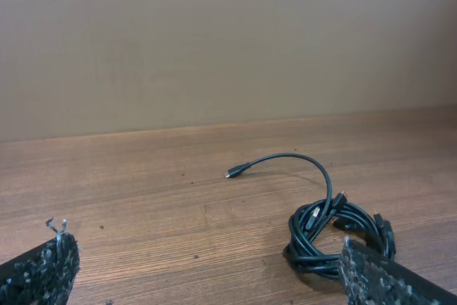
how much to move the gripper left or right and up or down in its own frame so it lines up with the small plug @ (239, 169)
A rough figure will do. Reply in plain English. Aligning the claw with the small plug @ (239, 169) in the gripper's frame takes 4 centimetres right and 15 centimetres down.
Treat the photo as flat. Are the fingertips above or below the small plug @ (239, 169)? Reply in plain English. In the photo, the fingertips are below the small plug @ (239, 169).
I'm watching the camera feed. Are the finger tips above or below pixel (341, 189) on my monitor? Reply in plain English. In the shot, the finger tips are below pixel (341, 189).
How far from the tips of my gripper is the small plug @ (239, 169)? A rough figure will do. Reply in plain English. Measured from the fingertips, the small plug @ (239, 169) is 36 centimetres away.
